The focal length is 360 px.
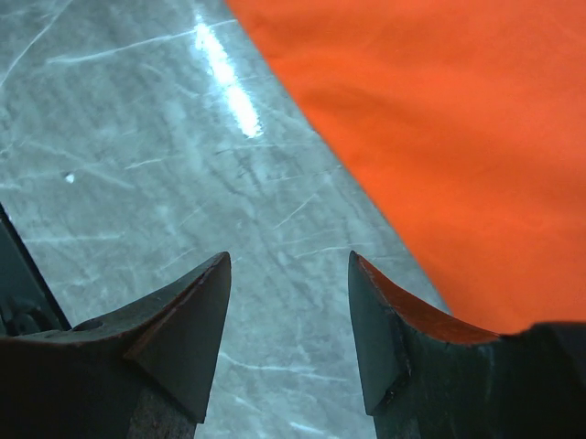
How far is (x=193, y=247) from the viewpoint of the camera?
0.822 ft

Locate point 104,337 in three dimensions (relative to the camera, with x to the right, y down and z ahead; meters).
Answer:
(-0.035, 0.021, 0.064)

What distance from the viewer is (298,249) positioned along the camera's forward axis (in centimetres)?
23.2

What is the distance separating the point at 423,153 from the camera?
20.2 cm

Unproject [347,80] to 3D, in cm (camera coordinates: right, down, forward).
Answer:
(2.7, -7.8, 20.4)

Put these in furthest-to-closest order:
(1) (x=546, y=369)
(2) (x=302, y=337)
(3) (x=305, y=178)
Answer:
1. (2) (x=302, y=337)
2. (3) (x=305, y=178)
3. (1) (x=546, y=369)

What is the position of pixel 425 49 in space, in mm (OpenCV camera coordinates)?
(67, -90, 192)

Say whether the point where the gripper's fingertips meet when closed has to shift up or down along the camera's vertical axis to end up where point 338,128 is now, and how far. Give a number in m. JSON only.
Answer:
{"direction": "up", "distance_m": 0.070}

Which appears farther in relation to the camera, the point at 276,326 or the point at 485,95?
the point at 276,326

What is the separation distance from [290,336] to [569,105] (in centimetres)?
20.9

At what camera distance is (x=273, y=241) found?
23.6cm

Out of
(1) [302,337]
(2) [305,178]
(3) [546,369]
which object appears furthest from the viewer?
(1) [302,337]

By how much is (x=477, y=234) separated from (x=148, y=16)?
242 mm

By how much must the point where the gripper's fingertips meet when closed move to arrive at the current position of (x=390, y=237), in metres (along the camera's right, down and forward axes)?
(0.060, -0.007, 0.068)

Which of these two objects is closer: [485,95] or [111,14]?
[485,95]

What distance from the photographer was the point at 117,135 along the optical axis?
0.816 feet

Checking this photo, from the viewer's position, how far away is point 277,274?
23.9 centimetres

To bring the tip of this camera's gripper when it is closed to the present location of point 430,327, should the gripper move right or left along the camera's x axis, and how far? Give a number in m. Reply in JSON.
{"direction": "right", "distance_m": 0.033}

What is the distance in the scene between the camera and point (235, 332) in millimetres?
255

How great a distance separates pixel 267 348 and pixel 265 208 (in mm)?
99

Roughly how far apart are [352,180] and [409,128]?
0.144ft

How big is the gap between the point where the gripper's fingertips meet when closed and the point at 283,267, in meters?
0.089

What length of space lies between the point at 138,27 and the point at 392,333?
0.247 meters

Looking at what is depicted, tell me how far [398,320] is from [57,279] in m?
0.300

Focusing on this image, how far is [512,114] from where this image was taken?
188 mm

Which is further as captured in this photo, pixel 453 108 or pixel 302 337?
pixel 302 337

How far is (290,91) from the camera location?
214mm
